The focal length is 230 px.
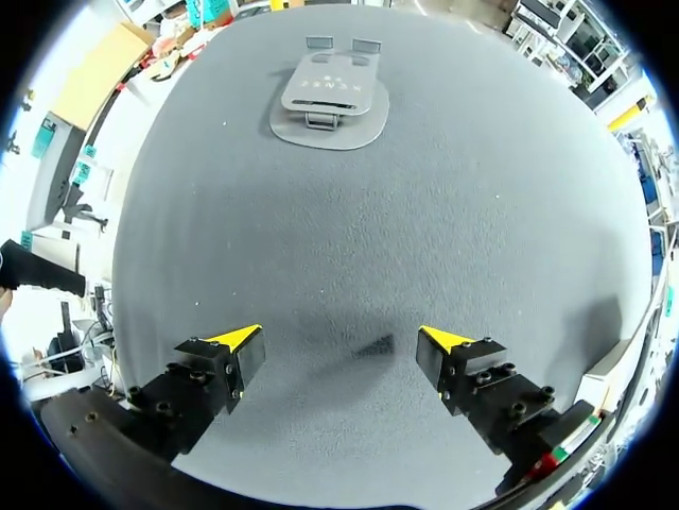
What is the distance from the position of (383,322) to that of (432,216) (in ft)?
0.225

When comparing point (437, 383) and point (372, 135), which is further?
point (372, 135)

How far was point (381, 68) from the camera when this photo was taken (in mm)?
142

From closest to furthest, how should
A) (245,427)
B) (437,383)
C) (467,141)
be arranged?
(437,383), (245,427), (467,141)

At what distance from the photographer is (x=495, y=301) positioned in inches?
4.70

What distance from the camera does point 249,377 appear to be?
8.6 centimetres

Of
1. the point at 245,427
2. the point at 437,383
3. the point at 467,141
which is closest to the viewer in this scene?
the point at 437,383

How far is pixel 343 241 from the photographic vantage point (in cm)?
12.4

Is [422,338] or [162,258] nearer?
[422,338]

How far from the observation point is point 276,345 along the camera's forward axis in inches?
4.61

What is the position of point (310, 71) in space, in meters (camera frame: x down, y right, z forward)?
(-0.126, -0.022, 0.121)

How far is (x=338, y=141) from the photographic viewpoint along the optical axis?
132mm

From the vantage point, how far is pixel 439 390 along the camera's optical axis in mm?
73

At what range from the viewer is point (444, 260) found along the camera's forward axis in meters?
0.123

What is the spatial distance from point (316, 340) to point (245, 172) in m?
0.112

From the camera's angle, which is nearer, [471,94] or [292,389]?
[292,389]

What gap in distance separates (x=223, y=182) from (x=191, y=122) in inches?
3.17

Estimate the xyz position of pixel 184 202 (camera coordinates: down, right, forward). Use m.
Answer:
(-0.033, -0.111, 0.128)

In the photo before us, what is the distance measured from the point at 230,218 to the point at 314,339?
0.088 m

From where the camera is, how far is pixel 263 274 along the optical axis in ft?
0.401

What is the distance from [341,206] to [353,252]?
0.027 m

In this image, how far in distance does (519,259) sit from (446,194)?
0.074 m

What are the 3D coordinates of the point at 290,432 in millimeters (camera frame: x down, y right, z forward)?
(122, -34, 109)
